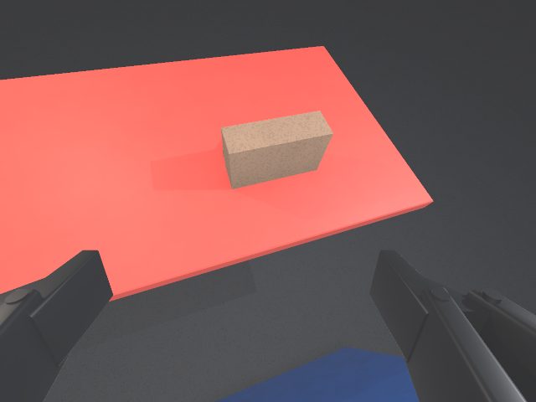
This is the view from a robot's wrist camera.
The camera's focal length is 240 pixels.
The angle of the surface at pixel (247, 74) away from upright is 90°.
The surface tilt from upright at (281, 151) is 0°.
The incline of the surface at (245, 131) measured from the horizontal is 0°.
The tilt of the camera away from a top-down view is 28°.
